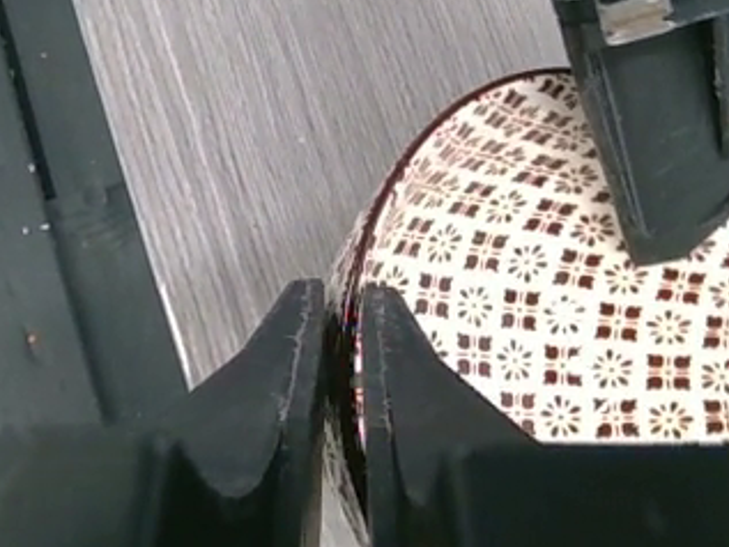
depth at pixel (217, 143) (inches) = 13.5
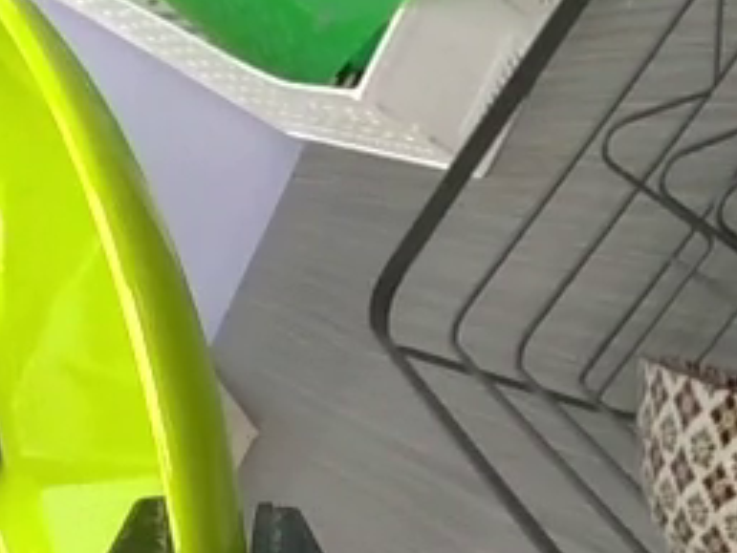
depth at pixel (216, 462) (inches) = 4.4
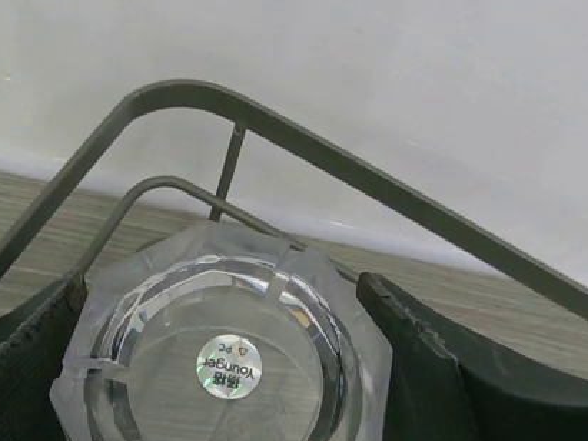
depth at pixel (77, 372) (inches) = 4.4
